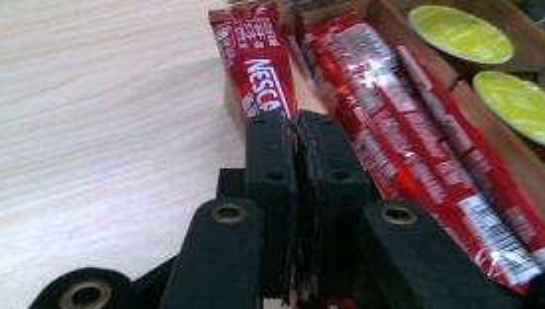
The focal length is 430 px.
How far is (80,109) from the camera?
9.98 inches

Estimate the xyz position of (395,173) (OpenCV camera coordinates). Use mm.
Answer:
(47, 7, 170)

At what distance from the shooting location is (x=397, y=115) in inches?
7.33

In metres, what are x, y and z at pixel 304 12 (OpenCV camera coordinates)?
(0.016, -0.072, 0.215)

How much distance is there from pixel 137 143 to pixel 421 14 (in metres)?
0.170

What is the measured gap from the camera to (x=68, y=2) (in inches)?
12.08

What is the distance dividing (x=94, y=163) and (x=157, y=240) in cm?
5.9

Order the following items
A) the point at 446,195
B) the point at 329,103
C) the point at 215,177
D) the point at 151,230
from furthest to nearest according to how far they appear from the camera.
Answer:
1. the point at 215,177
2. the point at 151,230
3. the point at 329,103
4. the point at 446,195

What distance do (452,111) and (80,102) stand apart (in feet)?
0.680

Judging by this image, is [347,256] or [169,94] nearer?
[347,256]

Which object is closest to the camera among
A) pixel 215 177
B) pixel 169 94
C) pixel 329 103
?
pixel 329 103

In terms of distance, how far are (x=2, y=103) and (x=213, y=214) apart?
0.782ft

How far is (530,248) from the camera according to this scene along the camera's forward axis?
0.534 ft

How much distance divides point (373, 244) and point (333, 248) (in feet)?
0.038

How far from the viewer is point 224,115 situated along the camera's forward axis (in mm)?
264

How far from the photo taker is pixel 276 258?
0.261ft

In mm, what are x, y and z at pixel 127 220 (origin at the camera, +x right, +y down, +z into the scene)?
(-74, 34, 218)

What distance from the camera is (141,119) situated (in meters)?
0.254

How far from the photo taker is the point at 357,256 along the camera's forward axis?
0.254 ft

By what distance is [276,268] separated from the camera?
0.080 meters

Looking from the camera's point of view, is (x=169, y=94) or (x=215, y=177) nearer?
(x=215, y=177)

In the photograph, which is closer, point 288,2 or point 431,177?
point 431,177

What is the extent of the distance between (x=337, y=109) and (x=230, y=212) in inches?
5.01
